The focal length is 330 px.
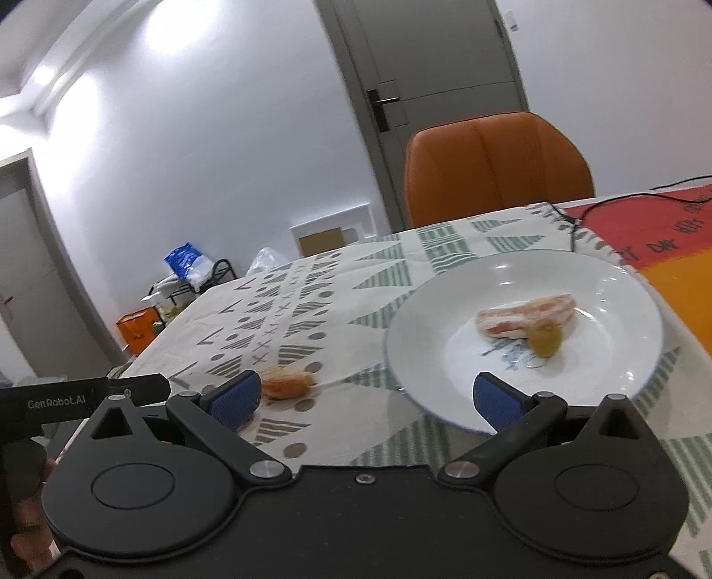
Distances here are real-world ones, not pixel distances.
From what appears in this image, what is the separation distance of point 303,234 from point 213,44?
1.275 m

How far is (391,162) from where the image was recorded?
63.19 inches

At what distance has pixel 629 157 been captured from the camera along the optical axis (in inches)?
29.32

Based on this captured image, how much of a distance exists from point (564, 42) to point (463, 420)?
4.466 feet

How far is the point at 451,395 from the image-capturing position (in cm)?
21.2

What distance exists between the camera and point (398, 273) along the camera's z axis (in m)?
0.412

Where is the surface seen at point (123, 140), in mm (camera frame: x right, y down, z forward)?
(-1613, -1015, 1587)

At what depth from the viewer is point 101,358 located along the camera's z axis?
2124 millimetres

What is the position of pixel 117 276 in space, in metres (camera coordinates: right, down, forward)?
(-1.950, -0.135, 2.072)

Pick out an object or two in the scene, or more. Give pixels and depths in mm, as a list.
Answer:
- white plate (623, 290): 201 mm
- peeled segment (525, 316): 233 mm
- small green fruit (545, 340): 205 mm

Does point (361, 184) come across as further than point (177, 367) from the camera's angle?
Yes

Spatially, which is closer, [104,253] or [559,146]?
[559,146]

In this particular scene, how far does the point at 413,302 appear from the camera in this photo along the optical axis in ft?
0.915

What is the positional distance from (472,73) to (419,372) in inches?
66.24

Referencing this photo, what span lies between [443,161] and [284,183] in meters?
1.205

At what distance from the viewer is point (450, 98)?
141.5 cm

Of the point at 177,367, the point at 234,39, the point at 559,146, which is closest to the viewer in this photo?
the point at 177,367

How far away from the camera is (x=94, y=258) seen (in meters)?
2.016
